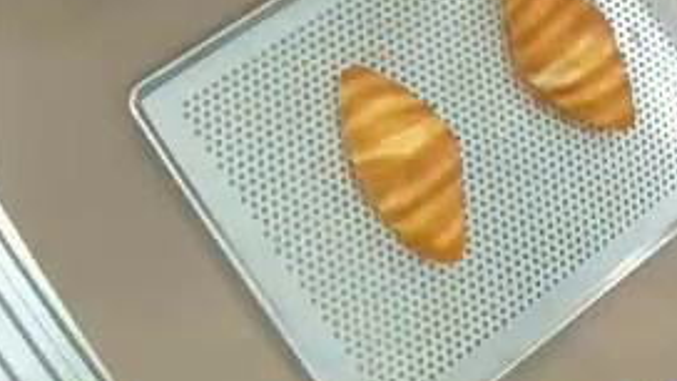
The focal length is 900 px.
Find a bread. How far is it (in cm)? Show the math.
Location: (399, 145)
Endpoints: (380, 74), (436, 260)
Span in pixels = sqrt((436 - 380)^2 + (260 - 74)^2) = 194 px
True span ≈ 13.0 cm
Distance = focal length * true span / span in pixels = 900 * 13.0 / 194 = 60.3 cm
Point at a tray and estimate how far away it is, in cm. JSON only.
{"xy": [399, 337], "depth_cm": 61.6}
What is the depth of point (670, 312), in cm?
66.0
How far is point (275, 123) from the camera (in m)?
0.618
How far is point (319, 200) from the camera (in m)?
0.618
